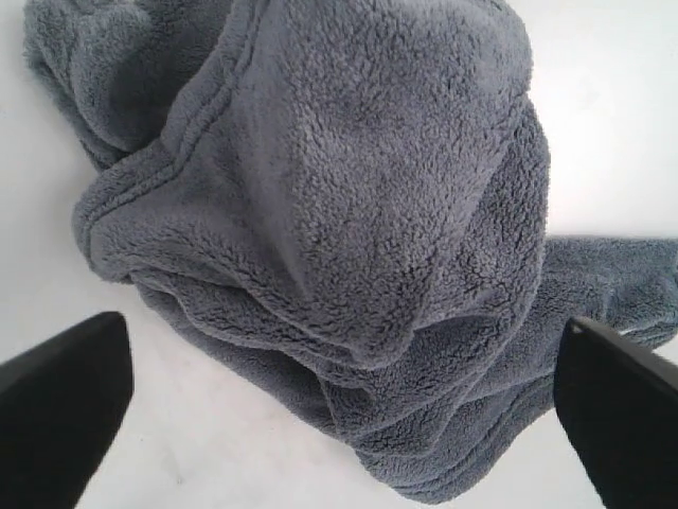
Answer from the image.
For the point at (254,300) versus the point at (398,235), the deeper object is the point at (254,300).
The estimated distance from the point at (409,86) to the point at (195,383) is 0.213 m.
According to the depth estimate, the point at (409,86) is 0.141 m from the camera.
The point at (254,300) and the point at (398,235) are 0.063 m apart.
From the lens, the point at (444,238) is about 0.150 m away.
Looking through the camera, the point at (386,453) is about 0.226 m away.
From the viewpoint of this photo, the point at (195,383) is 0.286 m away.
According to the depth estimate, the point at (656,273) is 0.313 m from the camera.
